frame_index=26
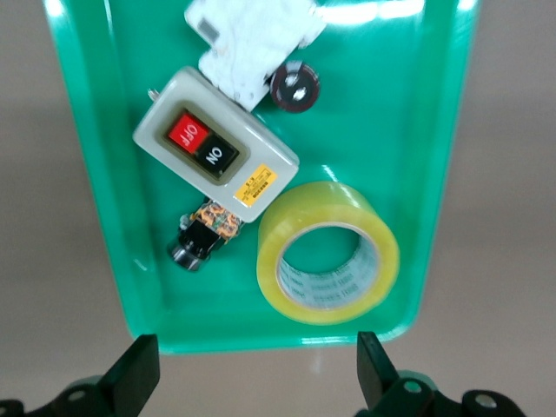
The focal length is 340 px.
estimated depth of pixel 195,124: 20.6 cm
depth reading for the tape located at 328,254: 31.4 cm
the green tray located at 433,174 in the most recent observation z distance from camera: 25.8 cm
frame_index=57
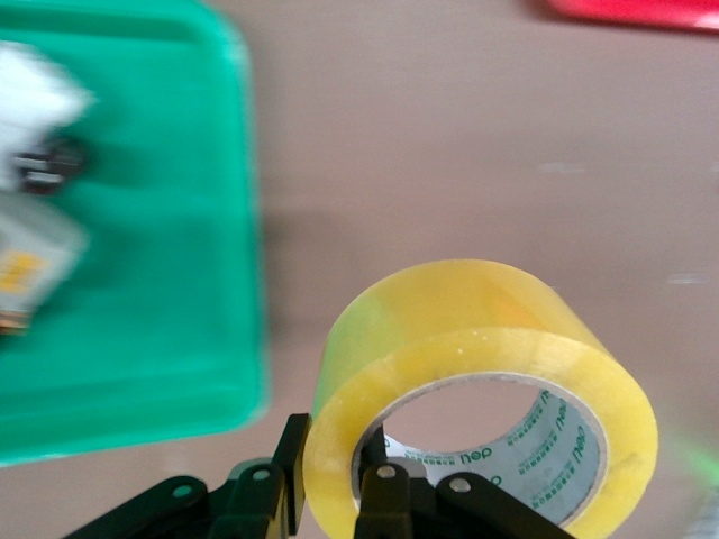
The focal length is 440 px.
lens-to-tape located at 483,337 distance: 11.4 cm
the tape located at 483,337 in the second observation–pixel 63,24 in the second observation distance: 29.7 cm
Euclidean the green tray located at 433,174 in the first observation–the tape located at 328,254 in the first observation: 11.5 cm
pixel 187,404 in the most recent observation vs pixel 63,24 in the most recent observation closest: pixel 63,24 in the most recent observation
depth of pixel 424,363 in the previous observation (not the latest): 38.5 cm
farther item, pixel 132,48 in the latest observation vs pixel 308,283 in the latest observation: pixel 308,283 in the latest observation
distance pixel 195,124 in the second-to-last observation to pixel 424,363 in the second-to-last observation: 36.3 cm
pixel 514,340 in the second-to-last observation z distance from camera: 37.9 cm
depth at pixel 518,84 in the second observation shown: 35.5 cm
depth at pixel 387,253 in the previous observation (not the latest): 26.1 cm
